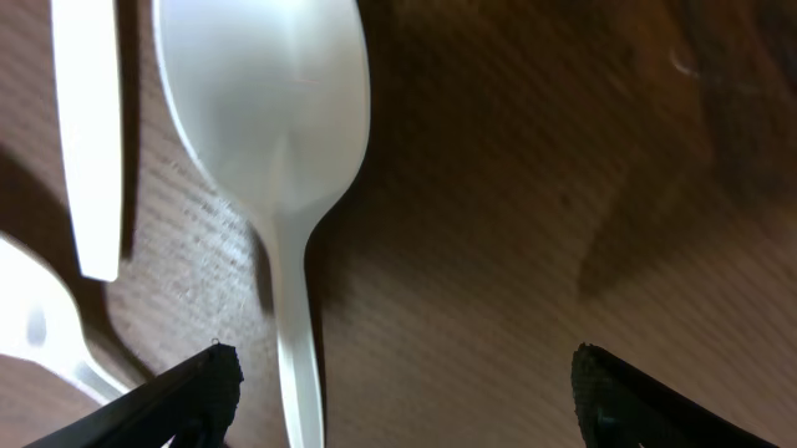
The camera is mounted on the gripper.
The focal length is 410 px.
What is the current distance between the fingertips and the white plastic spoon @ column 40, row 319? 3.5 inches
